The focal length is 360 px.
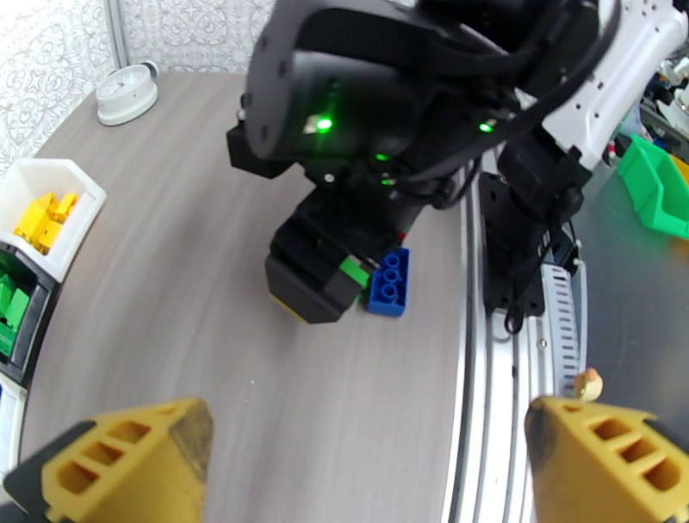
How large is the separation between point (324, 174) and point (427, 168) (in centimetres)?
7.0

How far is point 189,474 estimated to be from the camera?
72mm

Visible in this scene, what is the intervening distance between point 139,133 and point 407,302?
0.439 metres

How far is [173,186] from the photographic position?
377 mm

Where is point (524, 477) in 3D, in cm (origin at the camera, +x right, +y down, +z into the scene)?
(14.4, 20.3, 24.2)

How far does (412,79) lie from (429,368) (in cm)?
24.5

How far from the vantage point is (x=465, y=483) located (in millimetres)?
240

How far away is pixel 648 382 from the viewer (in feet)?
0.974

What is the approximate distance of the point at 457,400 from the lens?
0.932 feet

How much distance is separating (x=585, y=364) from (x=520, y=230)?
16.2 centimetres

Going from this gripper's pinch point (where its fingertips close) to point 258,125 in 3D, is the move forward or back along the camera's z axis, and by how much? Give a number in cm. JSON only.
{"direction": "forward", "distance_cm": 3.8}

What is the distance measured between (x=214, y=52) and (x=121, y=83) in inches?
8.17

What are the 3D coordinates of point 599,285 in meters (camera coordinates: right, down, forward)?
(0.296, 0.044, 0.370)

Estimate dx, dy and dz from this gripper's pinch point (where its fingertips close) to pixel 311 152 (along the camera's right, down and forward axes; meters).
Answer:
(-0.020, -0.083, 0.033)

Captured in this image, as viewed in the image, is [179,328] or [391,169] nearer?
[391,169]

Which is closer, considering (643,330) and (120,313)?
(120,313)

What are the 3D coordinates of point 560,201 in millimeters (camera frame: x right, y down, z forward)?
(172, -42, 274)

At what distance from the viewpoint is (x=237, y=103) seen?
0.481 meters

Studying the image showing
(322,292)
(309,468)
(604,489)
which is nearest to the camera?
(604,489)

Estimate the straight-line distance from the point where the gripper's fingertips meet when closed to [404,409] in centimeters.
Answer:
20.5

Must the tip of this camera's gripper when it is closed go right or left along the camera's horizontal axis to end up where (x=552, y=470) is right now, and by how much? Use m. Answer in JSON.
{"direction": "right", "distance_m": 0.048}

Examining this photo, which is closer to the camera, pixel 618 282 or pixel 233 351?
pixel 233 351

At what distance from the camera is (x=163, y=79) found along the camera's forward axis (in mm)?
518

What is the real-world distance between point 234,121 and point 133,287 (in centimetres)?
27.1

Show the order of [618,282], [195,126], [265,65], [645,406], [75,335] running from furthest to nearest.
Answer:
1. [195,126]
2. [618,282]
3. [645,406]
4. [75,335]
5. [265,65]

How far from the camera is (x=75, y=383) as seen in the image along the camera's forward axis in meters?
0.231

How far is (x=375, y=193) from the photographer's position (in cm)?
19.7
